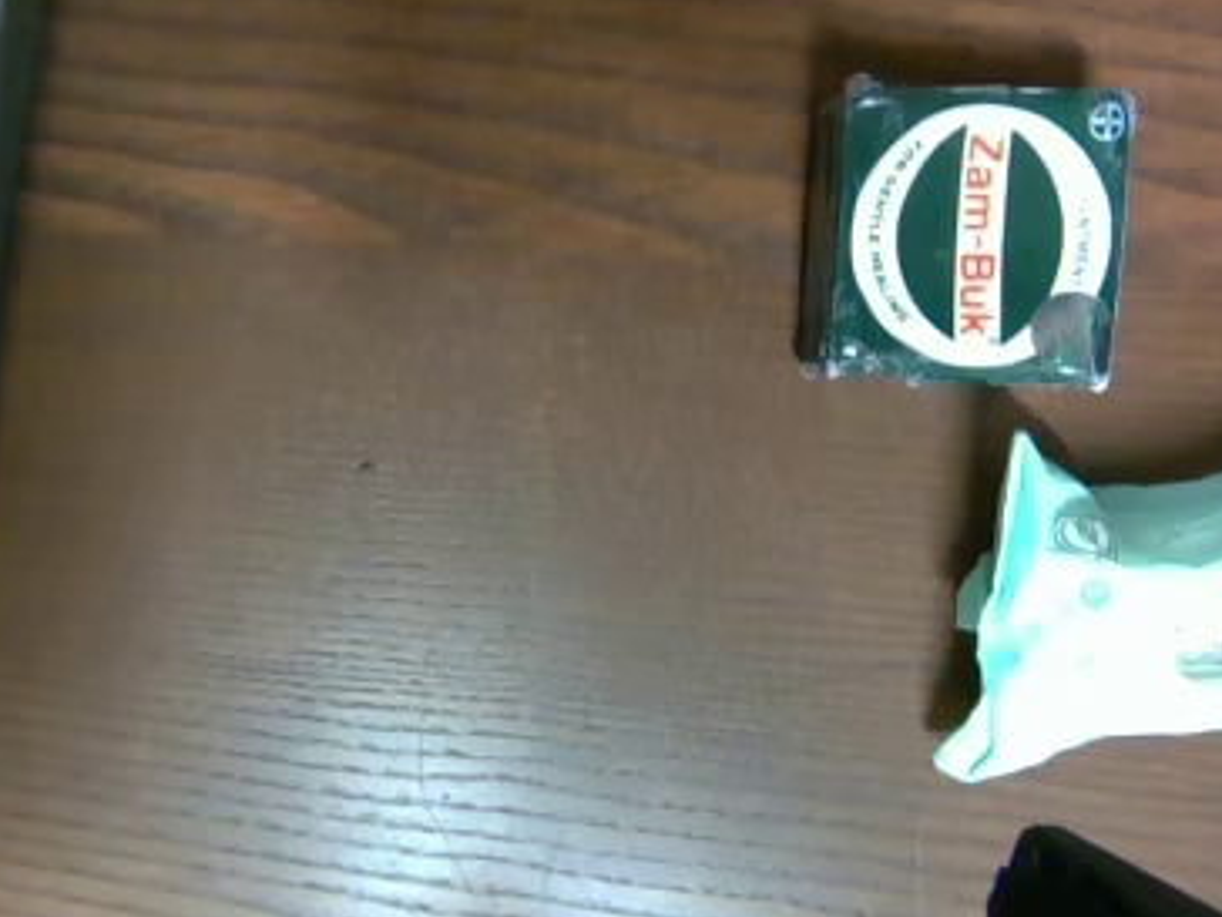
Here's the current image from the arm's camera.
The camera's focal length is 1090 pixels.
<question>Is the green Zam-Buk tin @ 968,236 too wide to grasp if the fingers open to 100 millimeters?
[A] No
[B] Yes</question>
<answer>[A] No</answer>
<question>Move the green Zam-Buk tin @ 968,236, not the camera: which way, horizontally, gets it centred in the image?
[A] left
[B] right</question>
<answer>[A] left</answer>
